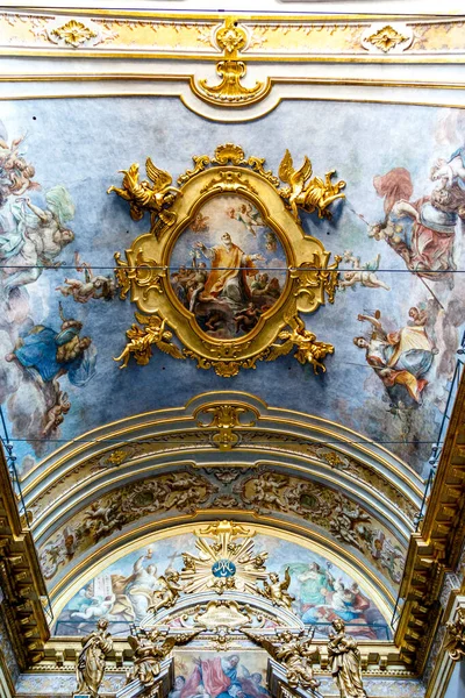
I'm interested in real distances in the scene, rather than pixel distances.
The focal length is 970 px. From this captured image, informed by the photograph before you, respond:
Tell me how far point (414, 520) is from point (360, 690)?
2912mm

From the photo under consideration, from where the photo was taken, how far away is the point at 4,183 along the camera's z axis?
13.9 m

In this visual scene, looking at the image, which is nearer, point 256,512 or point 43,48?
point 43,48

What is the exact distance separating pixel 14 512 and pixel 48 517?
2.04 m

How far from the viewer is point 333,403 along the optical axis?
15961 mm

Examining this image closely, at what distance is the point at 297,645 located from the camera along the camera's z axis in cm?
1357

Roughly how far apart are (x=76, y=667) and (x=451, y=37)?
10.3m

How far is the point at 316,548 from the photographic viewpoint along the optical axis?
16.9 m

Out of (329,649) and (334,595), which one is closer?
(329,649)

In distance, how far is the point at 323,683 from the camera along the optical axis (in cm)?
1412

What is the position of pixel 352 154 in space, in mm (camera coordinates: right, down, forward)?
(1801, -2915, 14469)

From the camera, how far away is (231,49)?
1425cm

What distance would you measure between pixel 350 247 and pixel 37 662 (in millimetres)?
7880

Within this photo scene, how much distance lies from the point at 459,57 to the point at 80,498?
29.6 ft

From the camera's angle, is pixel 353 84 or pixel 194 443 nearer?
pixel 353 84

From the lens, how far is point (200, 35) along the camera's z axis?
46.6 feet

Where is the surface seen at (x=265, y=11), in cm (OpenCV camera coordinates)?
(48, -490, 1402)

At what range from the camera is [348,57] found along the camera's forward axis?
14.0 meters

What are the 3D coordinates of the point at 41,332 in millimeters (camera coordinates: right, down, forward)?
(-2934, -259, 14828)

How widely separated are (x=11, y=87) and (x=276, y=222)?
14.5 feet

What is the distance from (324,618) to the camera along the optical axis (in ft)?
51.3
